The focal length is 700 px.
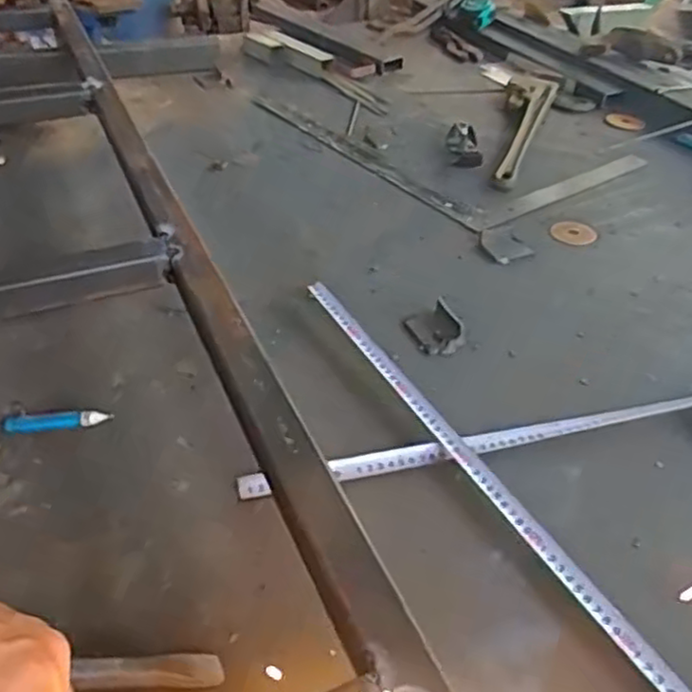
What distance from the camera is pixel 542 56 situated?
4.955ft

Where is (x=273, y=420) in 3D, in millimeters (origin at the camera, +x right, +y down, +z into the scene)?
(-57, 58, 545)

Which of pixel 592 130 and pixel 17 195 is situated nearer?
pixel 17 195

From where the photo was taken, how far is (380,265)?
0.905m

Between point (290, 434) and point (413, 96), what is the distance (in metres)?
1.030

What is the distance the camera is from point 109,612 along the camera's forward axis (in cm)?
52.2

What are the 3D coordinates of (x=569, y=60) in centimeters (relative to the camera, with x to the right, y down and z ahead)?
(47.1, -60.3, 147.1)

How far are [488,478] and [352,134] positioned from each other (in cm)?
77.1

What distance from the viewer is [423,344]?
775 mm

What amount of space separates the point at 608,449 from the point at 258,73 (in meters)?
1.140

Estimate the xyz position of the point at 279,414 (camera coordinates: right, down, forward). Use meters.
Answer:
(-0.052, 0.054, 0.546)

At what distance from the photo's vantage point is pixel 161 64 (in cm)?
142.6

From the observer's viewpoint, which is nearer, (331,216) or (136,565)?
(136,565)

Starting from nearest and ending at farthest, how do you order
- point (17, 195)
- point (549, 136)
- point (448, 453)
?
point (448, 453) → point (17, 195) → point (549, 136)

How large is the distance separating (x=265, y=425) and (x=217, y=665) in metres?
0.174

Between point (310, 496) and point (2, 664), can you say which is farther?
point (310, 496)

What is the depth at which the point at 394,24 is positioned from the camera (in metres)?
1.744

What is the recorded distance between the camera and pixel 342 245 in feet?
3.122

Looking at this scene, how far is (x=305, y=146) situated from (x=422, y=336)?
552 millimetres

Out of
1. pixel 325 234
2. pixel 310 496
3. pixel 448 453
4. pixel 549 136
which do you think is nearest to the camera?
pixel 310 496

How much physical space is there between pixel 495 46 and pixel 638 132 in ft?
1.637

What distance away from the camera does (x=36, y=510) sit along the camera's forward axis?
59.0cm

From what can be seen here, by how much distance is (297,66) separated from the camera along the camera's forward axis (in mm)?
1453
